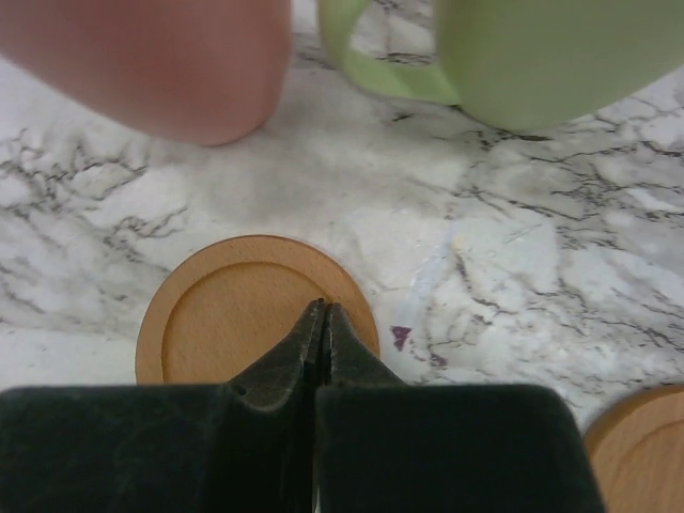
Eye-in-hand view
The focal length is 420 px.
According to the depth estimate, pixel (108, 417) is 3.2 cm from the camera.
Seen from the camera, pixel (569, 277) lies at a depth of 15.8 cm.
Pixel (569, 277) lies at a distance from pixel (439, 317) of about 5.2 cm.
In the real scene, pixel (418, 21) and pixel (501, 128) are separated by 5.6 cm, point to point.
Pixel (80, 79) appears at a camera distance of 9.4 cm.
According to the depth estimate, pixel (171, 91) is 10.8 cm from the camera.
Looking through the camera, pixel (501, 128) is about 16.1 cm away.
